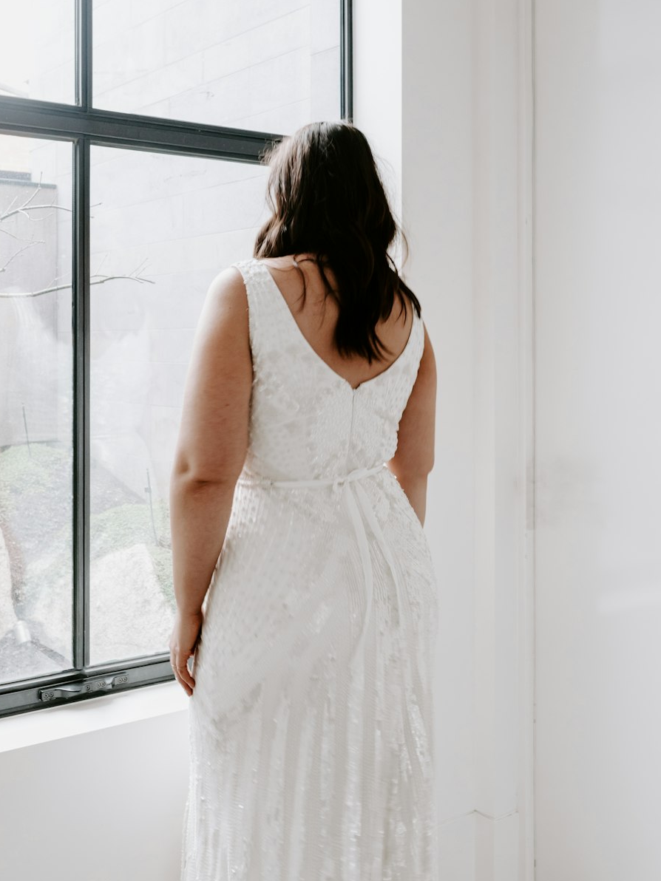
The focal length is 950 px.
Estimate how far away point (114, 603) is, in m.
1.93
